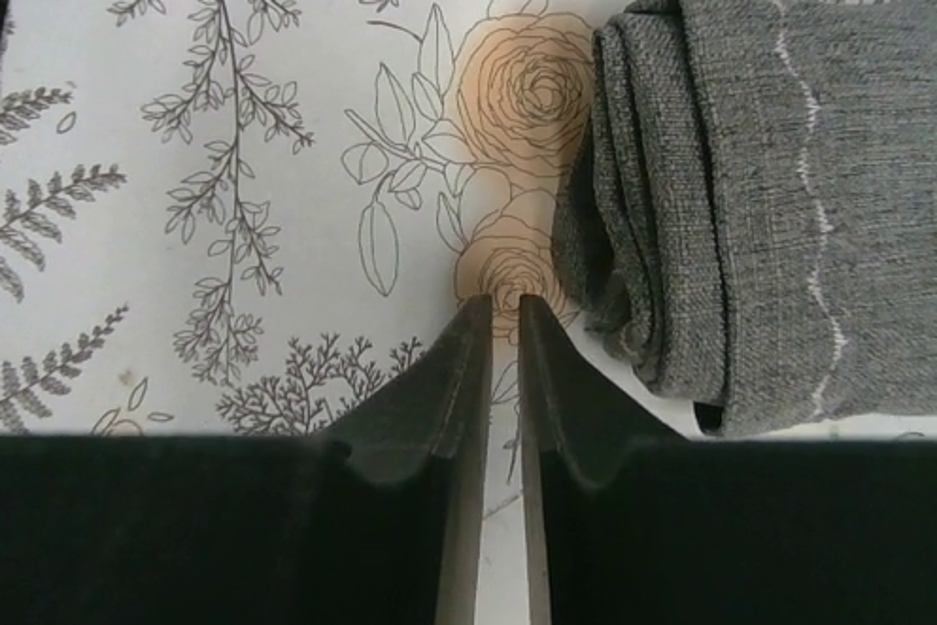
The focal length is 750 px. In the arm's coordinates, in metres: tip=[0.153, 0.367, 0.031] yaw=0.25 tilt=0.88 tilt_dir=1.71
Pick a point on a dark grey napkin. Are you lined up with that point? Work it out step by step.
Dark grey napkin: at (835, 210)
Going straight down, the gripper lands at: (498, 307)
Offset right in the image: about 0.061 m
Offset up in the image: about 0.021 m
Image right, in the arm's axes = (cos(yaw), sin(yaw)) = (cos(0.25), sin(0.25)) = (0.969, 0.247)
Image up, in the arm's axes = (-sin(yaw), cos(yaw)) = (-0.247, 0.969)
Move = offset right * image right + offset up * image up = 0.061 * (0.969, 0.247) + 0.021 * (-0.247, 0.969) = (0.054, 0.035) m
Target = tip + move = (0.153, 0.367) + (0.054, 0.035) = (0.207, 0.402) m
Length of the move = sqrt(0.054^2 + 0.035^2) = 0.064 m
Lined up (within 0.02 m)? 0.064 >= 0.02, so no
